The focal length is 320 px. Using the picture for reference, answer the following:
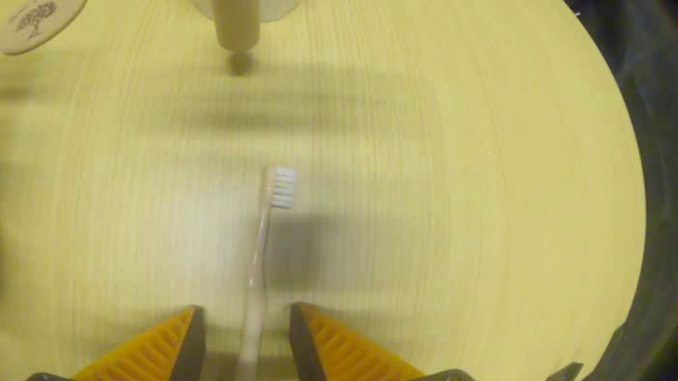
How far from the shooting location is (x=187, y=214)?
0.13m

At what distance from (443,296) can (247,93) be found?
0.537 ft

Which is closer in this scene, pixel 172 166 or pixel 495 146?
pixel 172 166

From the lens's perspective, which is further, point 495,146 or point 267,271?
point 495,146

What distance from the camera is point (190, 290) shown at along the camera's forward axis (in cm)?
12.7

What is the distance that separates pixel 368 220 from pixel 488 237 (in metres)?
0.08

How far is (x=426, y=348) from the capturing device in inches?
6.07

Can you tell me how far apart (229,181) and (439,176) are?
0.370 ft

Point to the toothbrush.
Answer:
(259,276)

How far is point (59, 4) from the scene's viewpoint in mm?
124

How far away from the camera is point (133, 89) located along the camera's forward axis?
5.32 inches

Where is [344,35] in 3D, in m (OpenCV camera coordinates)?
(0.010, -0.108, 0.173)

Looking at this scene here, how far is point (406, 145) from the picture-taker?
0.551ft

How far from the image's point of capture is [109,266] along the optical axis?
0.12 meters

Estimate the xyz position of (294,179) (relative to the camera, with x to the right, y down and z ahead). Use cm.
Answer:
(-2.1, -0.6, 14.9)

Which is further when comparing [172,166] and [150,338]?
[172,166]

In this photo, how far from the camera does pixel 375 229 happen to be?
0.511ft

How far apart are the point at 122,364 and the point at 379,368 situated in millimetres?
90
